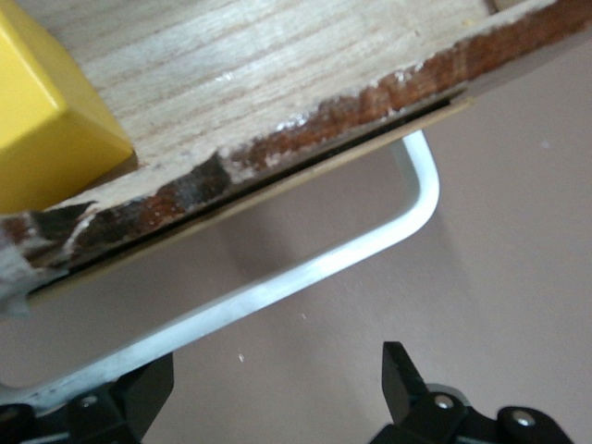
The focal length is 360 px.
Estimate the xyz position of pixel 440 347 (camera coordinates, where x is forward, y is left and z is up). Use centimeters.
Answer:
(27.5, -11.0, -9.4)

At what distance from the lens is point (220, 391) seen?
0.260m

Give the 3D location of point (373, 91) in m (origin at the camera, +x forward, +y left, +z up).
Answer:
(0.093, -0.019, 0.035)

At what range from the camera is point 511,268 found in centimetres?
28.2

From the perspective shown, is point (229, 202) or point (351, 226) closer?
point (229, 202)

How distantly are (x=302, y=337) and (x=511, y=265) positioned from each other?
175 millimetres

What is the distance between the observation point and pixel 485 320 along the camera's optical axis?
27.9 centimetres

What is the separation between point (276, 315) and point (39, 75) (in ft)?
0.654

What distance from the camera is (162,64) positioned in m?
0.189

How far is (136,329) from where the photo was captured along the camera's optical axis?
254 mm

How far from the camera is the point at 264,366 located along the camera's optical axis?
0.263m

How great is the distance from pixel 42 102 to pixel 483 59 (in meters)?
0.135

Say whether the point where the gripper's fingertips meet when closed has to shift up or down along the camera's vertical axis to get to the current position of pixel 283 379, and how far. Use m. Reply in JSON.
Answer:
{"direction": "down", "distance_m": 0.051}

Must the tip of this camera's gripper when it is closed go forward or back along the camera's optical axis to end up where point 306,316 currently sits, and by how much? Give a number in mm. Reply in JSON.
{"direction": "forward", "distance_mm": 102}

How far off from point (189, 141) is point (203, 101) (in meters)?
0.023

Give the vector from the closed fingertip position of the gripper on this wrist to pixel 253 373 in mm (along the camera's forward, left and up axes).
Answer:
(98, 23, -46)

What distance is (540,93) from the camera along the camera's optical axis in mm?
285

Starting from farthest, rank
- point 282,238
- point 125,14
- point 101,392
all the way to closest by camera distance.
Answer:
point 282,238 > point 125,14 > point 101,392

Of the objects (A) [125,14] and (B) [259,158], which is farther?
(A) [125,14]

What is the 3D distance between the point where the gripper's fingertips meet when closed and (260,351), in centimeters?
10.5

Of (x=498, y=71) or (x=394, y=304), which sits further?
(x=394, y=304)

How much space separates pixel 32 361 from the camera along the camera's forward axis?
0.248 metres

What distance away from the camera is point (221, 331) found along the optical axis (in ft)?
0.854

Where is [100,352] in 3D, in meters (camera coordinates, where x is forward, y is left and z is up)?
(0.252, 0.141, -0.090)

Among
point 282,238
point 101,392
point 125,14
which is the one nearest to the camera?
point 101,392

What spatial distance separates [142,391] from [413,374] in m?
0.093

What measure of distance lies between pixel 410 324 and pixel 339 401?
79 mm
